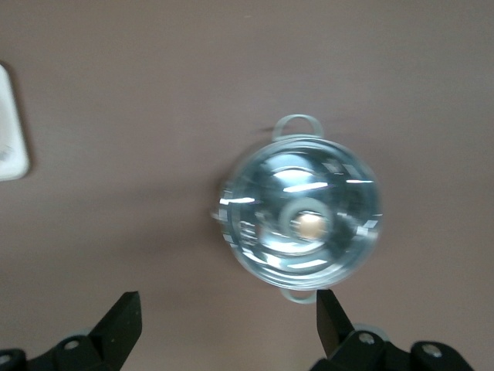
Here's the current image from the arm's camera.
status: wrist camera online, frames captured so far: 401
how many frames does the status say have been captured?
it says 401 frames have been captured so far.
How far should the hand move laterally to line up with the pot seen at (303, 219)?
Roughly 3.5 inches to the right.
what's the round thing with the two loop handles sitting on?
a plain brownish surface
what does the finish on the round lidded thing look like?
it's smooth and shiny, with bright streaks of reflected light.
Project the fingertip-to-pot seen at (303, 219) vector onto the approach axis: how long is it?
Approximately 9.9 inches.
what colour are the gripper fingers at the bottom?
black
